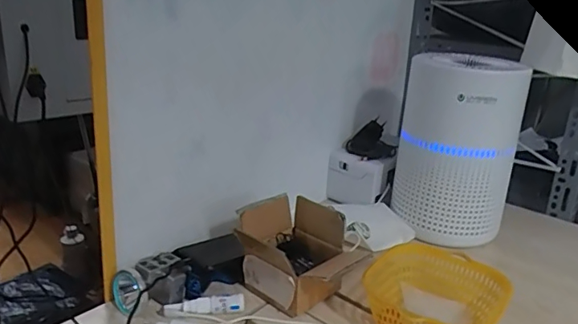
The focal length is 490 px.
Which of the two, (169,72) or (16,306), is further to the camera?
(16,306)

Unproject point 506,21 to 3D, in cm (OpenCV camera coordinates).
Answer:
(45.3, -29.3, 101.4)

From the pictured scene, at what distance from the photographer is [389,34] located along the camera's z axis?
109.6 centimetres

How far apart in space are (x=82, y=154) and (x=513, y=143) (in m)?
1.805

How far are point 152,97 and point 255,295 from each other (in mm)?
291

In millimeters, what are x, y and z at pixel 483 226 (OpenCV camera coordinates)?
(349, 116, 875)

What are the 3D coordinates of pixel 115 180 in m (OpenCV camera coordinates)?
(-0.262, 0.027, 0.735)

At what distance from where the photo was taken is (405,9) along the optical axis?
1147 millimetres

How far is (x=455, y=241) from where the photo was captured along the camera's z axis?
2.875 feet

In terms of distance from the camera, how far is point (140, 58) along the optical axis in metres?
0.526

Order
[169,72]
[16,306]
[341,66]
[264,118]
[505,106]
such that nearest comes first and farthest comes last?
[169,72] → [505,106] → [264,118] → [341,66] → [16,306]

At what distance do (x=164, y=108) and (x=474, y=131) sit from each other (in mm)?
494

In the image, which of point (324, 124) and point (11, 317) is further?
point (11, 317)

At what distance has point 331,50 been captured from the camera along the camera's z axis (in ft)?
3.204

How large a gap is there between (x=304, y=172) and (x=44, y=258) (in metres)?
1.317

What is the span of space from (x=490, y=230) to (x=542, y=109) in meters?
1.456

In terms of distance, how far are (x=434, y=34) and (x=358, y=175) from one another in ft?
1.561

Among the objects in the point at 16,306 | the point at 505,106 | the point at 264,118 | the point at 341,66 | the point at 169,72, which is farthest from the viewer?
the point at 16,306

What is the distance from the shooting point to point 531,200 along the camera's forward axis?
130.2 cm

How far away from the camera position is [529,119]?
6.925ft

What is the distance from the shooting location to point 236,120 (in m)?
0.843

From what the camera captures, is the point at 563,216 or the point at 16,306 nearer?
the point at 563,216

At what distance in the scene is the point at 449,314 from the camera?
26.54 inches
